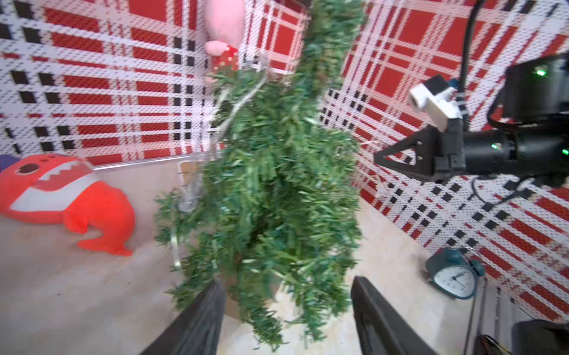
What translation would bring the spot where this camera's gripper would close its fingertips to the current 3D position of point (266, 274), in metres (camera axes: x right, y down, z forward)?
(-0.019, 0.031, 0.080)

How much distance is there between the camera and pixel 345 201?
0.202 m

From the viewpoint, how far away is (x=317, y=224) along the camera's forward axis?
0.590 feet

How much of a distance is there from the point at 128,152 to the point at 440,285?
0.835m

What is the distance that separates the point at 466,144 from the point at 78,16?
2.125 feet

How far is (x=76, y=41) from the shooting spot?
370 mm

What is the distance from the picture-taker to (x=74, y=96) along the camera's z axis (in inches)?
16.17

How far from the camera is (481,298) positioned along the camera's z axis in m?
0.490

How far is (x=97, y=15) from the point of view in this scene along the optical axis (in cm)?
36.7

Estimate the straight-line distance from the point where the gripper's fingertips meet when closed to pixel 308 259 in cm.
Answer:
8.9

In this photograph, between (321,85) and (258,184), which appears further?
(258,184)

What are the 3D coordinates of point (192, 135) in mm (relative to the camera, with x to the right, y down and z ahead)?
(-300, -117, 628)

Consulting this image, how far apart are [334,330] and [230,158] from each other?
1.079ft

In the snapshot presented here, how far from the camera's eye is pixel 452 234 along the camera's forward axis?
23.13 inches

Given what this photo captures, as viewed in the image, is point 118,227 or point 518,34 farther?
point 518,34

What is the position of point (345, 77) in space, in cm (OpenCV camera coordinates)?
(21.4, -33.9, 73.6)

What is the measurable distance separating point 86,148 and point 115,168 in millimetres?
69

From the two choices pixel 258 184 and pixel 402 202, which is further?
pixel 402 202

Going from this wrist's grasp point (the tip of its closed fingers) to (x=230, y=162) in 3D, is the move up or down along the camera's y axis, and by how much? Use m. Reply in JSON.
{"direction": "up", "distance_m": 0.062}

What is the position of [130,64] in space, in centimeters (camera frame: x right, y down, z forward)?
(-34.4, -22.7, 43.7)

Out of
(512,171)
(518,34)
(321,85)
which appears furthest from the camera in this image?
(518,34)

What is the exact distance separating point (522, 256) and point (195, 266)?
741mm

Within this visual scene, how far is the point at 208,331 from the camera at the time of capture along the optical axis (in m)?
0.079

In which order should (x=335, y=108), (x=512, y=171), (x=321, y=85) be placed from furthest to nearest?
(x=335, y=108) → (x=512, y=171) → (x=321, y=85)

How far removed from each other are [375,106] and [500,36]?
0.992ft

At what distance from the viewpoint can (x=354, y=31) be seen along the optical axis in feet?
0.522

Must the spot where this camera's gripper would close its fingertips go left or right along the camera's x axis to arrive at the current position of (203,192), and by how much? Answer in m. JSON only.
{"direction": "left", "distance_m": 0.082}
